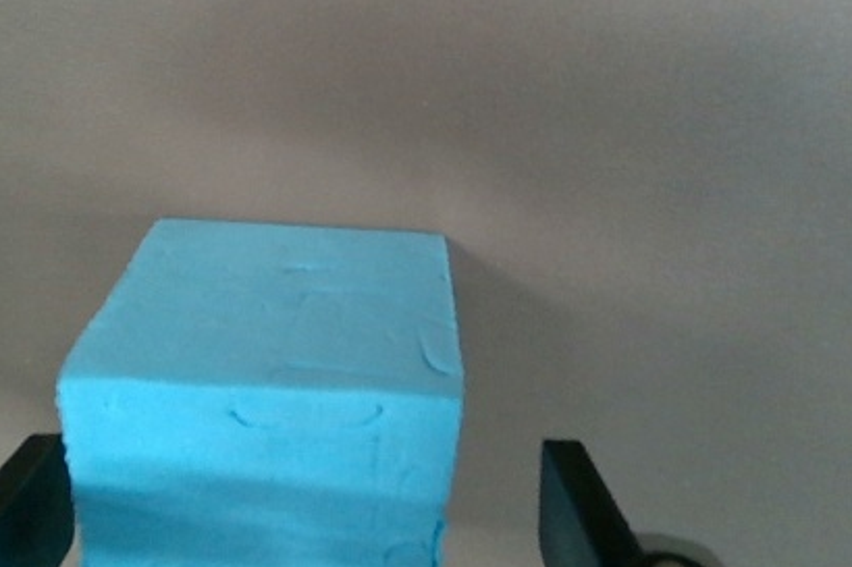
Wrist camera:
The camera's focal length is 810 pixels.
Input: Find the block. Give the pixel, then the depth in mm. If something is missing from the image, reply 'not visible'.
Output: (x=271, y=453), 120 mm
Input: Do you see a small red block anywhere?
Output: no
